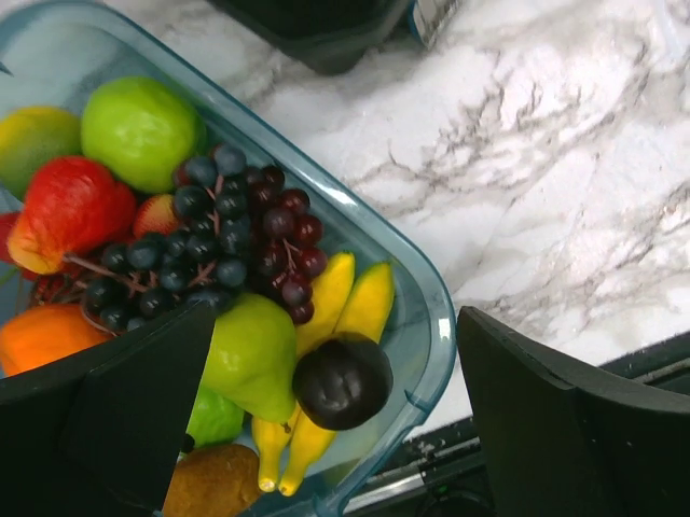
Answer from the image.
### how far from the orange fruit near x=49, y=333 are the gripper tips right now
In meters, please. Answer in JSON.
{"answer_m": 0.194}

